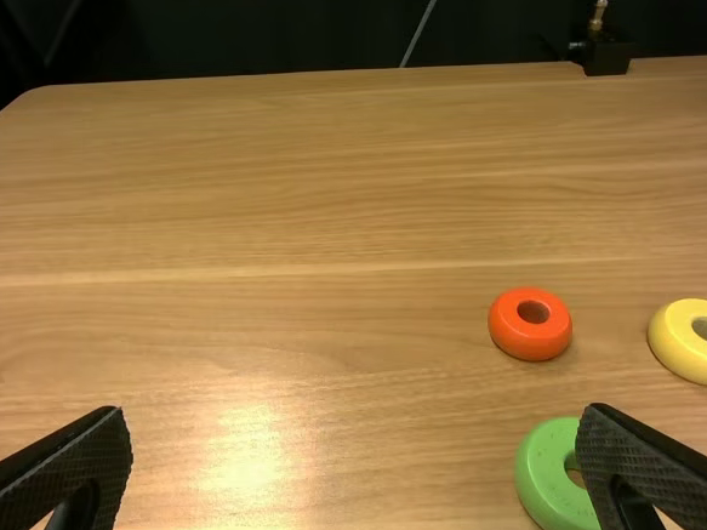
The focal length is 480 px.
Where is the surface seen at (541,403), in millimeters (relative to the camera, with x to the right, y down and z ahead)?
(93, 68, 233)

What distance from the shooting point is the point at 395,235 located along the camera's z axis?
33.6 cm

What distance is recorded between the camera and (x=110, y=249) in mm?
338

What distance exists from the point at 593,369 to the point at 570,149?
9.45 inches

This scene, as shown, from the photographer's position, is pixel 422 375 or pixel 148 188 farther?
pixel 148 188

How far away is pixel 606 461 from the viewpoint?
0.072m

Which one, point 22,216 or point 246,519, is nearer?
point 246,519

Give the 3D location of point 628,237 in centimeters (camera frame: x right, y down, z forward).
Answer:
(18.9, -1.9, 32.6)

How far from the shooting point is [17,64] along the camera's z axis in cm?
61.5

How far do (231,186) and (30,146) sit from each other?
23.5 centimetres

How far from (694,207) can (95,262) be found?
43.2 centimetres

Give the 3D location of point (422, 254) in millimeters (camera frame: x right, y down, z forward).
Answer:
(46, -7, 320)

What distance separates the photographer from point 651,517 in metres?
0.065

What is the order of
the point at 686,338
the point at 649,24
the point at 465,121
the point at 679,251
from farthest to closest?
the point at 649,24
the point at 465,121
the point at 679,251
the point at 686,338

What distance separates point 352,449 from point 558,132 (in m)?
0.359

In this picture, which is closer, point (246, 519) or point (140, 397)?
point (246, 519)

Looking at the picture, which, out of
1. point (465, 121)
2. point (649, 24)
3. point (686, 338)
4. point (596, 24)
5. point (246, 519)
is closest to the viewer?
point (246, 519)

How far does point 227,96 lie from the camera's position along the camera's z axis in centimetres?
53.1

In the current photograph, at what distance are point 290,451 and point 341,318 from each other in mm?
86

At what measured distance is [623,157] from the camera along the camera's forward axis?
0.406 meters

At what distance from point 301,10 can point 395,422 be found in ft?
1.784

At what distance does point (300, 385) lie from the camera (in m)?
0.247

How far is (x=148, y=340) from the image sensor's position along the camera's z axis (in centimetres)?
27.3
